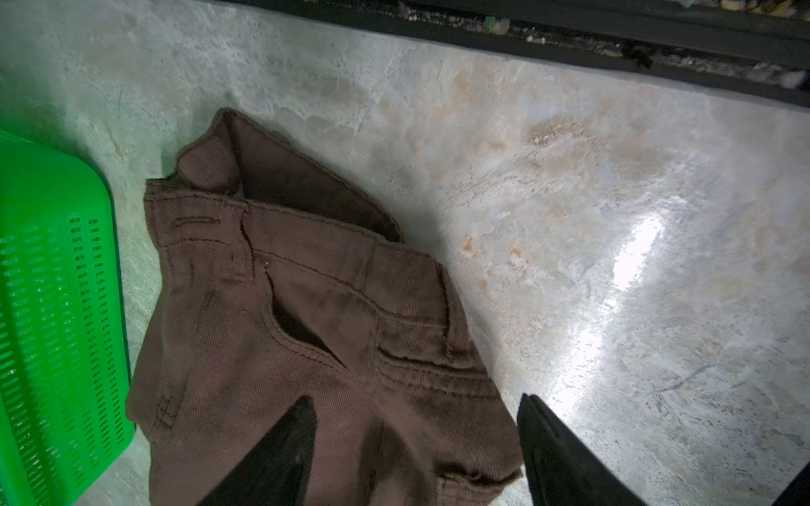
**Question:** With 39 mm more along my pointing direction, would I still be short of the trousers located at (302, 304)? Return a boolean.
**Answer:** True

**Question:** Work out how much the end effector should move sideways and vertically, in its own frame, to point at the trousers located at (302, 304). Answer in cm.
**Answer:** Go 7.4 cm to the left and 2.8 cm down.

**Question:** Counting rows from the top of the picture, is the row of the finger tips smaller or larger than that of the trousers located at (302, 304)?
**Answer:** The row number is larger for the finger tips.

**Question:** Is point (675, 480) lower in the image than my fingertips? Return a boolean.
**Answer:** True.

